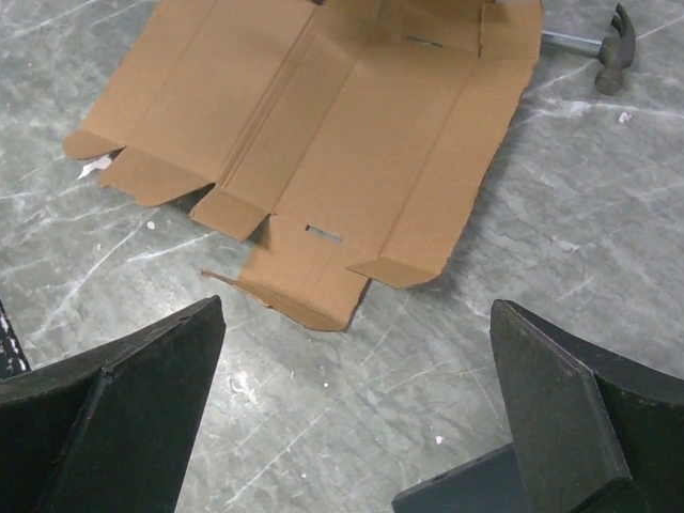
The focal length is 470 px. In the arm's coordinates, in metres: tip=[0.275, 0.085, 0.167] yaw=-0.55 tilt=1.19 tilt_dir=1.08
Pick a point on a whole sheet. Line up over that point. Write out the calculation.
Whole sheet: at (340, 119)
Where the gripper would land: (407, 359)
Offset right in the picture ≈ -0.048 m
Offset up in the picture ≈ 0.183 m
Picture right, in the arm's axes = (cos(yaw), sin(yaw)) = (cos(-0.55), sin(-0.55)) = (0.853, -0.523)
Picture up, in the arm's axes = (-sin(yaw), cos(yaw)) = (0.523, 0.853)
Move = offset right * picture right + offset up * picture up = -0.048 * (0.853, -0.523) + 0.183 * (0.523, 0.853) = (0.055, 0.181) m
Target = tip + move = (0.275, 0.085) + (0.055, 0.181) = (0.330, 0.266) m
Distance to move = sqrt(0.055^2 + 0.181^2) = 0.189 m
Lined up to begin with (within 0.02 m)? 0.189 >= 0.02, so no
